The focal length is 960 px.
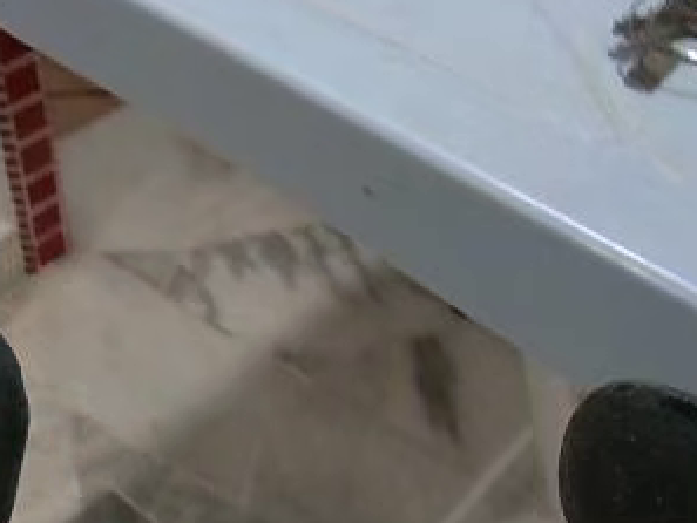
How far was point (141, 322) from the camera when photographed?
110.3cm

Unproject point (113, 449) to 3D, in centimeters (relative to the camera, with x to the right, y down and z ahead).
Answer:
(-24.7, 19.8, 98.1)

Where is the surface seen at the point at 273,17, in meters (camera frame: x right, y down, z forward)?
(-0.021, -0.067, 0.272)

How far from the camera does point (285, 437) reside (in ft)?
3.308

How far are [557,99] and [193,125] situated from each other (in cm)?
10.1

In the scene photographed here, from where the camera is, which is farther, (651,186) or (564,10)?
(564,10)

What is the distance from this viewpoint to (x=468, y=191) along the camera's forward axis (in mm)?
232

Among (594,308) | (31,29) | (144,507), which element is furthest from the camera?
(144,507)

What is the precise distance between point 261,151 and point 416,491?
0.762 meters

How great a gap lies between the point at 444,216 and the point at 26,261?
3.212ft

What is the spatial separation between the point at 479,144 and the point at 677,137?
5.0 centimetres

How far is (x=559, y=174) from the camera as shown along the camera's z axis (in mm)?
235

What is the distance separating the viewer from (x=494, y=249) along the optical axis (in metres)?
0.234

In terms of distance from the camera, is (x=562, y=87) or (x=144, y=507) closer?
(x=562, y=87)

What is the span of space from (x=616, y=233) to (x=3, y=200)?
967 millimetres

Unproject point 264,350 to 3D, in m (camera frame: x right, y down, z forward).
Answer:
(-0.097, 0.102, 1.089)

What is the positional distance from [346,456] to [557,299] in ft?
2.612

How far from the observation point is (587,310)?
0.224m

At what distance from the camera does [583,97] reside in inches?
10.14

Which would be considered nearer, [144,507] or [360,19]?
[360,19]

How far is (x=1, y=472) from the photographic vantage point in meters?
0.090

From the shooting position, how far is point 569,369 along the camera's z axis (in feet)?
0.772

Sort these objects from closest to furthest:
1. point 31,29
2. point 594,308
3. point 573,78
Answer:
point 594,308, point 573,78, point 31,29
